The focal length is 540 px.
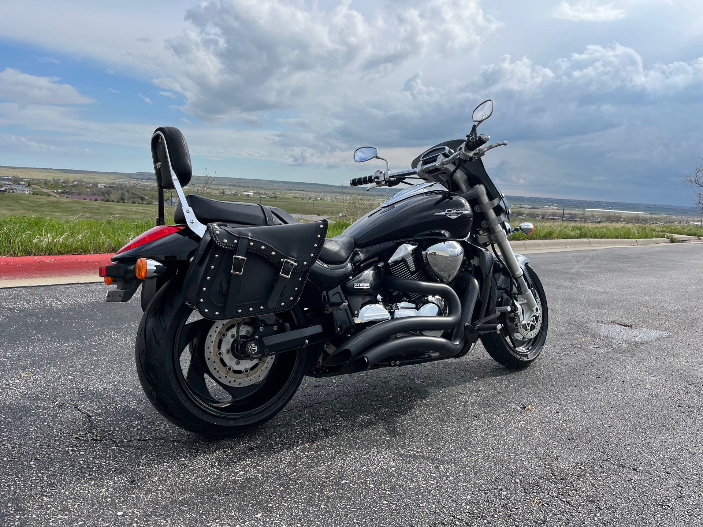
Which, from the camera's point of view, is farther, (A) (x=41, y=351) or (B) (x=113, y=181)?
(B) (x=113, y=181)

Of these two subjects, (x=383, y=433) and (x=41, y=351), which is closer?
(x=383, y=433)

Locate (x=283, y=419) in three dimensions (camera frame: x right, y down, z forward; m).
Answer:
(-0.37, 0.85, 2.91)

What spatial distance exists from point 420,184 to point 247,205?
4.03 feet

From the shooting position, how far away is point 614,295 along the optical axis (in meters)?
6.87

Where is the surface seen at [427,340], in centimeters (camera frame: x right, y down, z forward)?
(42, 43, 299)

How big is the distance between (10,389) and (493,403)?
2817mm

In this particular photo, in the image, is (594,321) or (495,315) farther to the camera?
(594,321)

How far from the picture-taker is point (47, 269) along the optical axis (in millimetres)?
5996

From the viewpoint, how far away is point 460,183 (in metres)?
3.44

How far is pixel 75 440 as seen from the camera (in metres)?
2.54

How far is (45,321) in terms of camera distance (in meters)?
4.36

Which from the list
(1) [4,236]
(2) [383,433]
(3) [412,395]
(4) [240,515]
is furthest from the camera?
(1) [4,236]

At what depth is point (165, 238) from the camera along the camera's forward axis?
2.38 metres

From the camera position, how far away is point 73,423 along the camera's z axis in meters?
2.71

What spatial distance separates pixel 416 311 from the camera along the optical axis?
120 inches

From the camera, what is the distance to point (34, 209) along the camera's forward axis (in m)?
9.59

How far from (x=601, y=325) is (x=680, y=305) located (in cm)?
190

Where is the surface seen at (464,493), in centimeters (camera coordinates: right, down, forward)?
(48, 97, 227)

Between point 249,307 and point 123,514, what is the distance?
0.94 m

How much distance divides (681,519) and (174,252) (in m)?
2.36

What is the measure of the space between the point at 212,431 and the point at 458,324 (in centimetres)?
151

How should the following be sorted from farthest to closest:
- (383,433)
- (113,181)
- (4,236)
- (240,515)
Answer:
1. (113,181)
2. (4,236)
3. (383,433)
4. (240,515)
